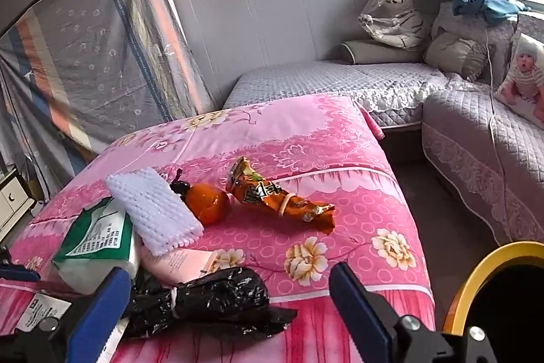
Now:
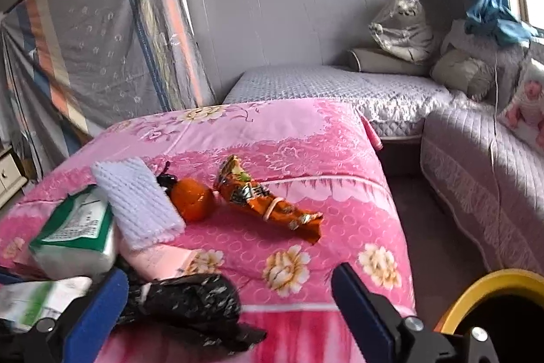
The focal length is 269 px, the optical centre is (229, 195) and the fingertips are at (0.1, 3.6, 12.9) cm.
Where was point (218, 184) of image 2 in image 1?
[231, 186]
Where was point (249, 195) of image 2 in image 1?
[263, 193]
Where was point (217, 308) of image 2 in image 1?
[248, 298]
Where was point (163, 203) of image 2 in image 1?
[180, 208]
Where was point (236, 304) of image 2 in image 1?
[264, 291]
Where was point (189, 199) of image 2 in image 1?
[204, 203]
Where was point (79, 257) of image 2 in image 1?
[104, 267]
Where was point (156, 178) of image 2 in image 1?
[169, 186]
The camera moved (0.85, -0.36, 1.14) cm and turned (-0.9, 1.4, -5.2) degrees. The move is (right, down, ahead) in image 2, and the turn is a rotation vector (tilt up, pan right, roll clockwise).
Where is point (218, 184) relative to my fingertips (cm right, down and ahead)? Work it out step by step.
Same point in image 1: (231, 186)
Lens distortion: small
Without the rotation = (231, 186) rotated by (0.9, -1.4, 5.2) degrees = (225, 182)
Parallax in x = 225 − 218 = 7 px, too small to triangulate
Depth ≈ 31.9 cm
Right of the camera = (x − centre x) × depth ÷ focal length = (218 − 229) × 31.9 ÷ 269 = -1.3 cm
Down from the camera = (y − centre y) × depth ÷ focal length = (184 − 195) × 31.9 ÷ 269 = -1.3 cm
From the fingertips = (right, down, depth) − fingertips = (-1.3, -1.3, 31.9) − (0.1, 3.6, 12.9) = (-1.4, -4.9, 19.0) cm
Would the fingertips close on that exact spot? no
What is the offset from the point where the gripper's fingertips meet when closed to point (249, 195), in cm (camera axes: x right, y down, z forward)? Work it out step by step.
Same point in image 1: (263, 193)
Lens distortion: small
Without the rotation = (263, 193) rotated by (0.9, -1.4, 5.2) degrees = (257, 192)
Parallax in x = 257 − 249 = 8 px, too small to triangulate
Depth ≈ 28.5 cm
Right of the camera = (x − centre x) × depth ÷ focal length = (249 − 229) × 28.5 ÷ 269 = 2.1 cm
Down from the camera = (y − centre y) × depth ÷ focal length = (195 − 195) × 28.5 ÷ 269 = 0.0 cm
From the fingertips = (right, down, depth) − fingertips = (2.1, 0.0, 28.5) − (0.1, 3.6, 12.9) = (2.0, -3.6, 15.6) cm
Would the fingertips close on that exact spot? no
